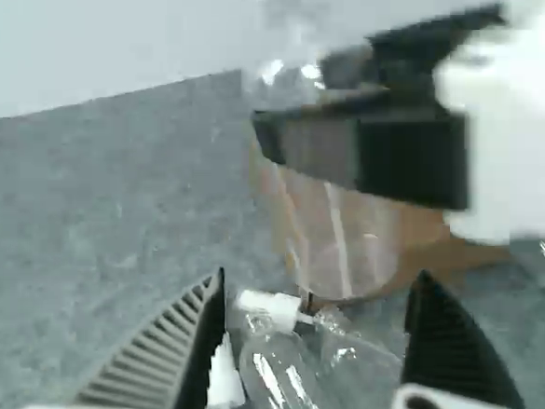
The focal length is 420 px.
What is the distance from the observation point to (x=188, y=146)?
37.1 centimetres

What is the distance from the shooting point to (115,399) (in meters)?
0.077

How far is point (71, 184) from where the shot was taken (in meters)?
0.347

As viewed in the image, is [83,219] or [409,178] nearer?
[409,178]

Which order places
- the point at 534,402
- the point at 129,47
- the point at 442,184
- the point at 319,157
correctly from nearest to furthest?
the point at 442,184 → the point at 319,157 → the point at 534,402 → the point at 129,47

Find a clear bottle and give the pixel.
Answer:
(300, 367)

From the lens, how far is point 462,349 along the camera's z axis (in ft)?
0.291

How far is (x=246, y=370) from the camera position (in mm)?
244

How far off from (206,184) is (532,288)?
243 mm

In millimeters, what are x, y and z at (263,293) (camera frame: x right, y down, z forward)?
(-6, 58, 273)

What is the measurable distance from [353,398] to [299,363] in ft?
0.115

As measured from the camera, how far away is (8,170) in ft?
1.181

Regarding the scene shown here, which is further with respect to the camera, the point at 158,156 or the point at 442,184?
the point at 158,156

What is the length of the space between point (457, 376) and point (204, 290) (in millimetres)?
65

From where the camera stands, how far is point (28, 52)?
1.281ft

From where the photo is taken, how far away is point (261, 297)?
0.267 metres

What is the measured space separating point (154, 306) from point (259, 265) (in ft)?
0.247

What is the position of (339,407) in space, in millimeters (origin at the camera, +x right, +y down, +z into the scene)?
(37, 112, 230)
